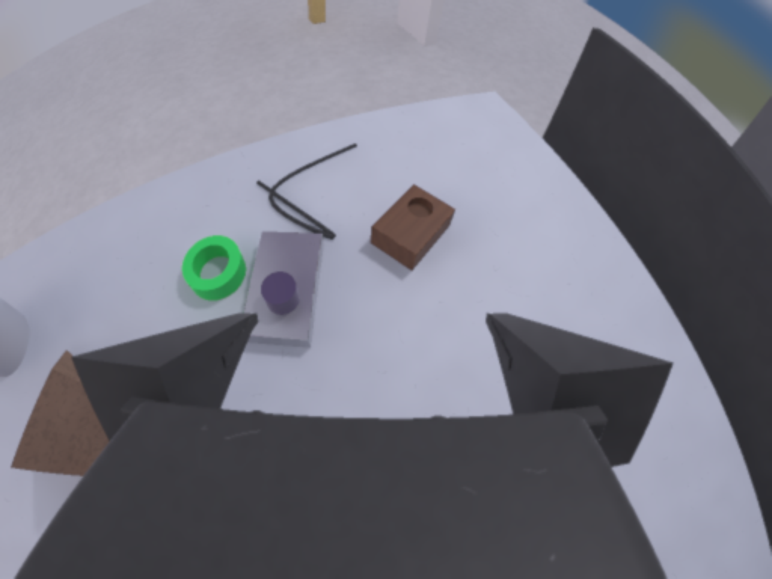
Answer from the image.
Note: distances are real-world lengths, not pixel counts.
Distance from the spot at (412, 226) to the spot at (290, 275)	4.1 in
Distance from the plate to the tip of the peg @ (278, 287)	0.7 in
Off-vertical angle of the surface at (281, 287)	90°
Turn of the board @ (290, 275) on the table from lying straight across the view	88°
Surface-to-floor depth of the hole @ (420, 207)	0.3 in
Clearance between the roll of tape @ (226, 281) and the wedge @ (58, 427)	4.0 in
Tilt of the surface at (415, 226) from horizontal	0°
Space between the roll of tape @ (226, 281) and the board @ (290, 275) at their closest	0.4 in
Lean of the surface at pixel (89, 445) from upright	0°
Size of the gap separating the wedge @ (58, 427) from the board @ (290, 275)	4.1 in
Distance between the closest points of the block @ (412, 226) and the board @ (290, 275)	1.5 in
